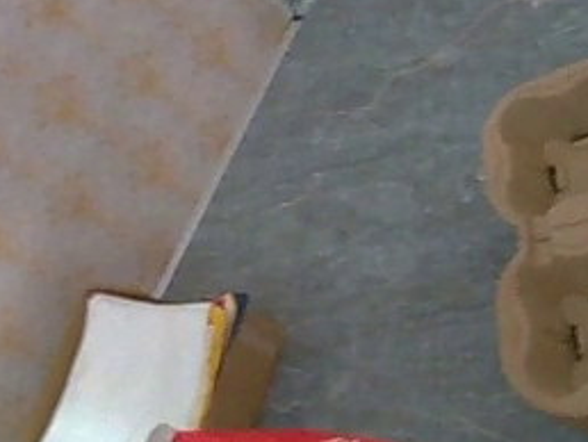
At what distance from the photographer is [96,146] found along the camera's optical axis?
2.826ft

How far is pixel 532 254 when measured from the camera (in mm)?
528

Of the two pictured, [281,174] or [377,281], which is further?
[281,174]

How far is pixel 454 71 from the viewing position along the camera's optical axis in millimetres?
751

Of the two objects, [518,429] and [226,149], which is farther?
[226,149]

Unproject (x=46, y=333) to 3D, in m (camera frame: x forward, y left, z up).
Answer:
(0.859, 0.240, -0.109)

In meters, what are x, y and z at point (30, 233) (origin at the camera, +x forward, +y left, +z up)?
(0.828, 0.247, -0.011)

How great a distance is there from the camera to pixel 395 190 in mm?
729

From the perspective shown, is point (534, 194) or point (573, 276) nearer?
point (573, 276)

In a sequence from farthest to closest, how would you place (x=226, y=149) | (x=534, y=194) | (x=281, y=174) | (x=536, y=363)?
(x=226, y=149)
(x=281, y=174)
(x=534, y=194)
(x=536, y=363)

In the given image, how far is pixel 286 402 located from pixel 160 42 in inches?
15.59

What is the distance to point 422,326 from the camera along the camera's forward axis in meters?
0.655

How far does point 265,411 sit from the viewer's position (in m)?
0.707

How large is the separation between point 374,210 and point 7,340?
1.209 feet

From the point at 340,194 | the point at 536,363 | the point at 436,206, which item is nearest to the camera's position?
the point at 536,363

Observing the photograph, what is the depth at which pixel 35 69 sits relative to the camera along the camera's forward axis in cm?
80.2

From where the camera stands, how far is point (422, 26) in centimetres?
80.0

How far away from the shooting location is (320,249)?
750mm

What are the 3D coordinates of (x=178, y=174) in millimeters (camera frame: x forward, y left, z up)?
(936, 122, 50)

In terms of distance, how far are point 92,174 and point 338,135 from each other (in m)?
0.247

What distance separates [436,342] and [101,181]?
39.2cm

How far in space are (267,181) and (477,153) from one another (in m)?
0.214

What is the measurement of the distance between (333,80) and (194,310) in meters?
0.269
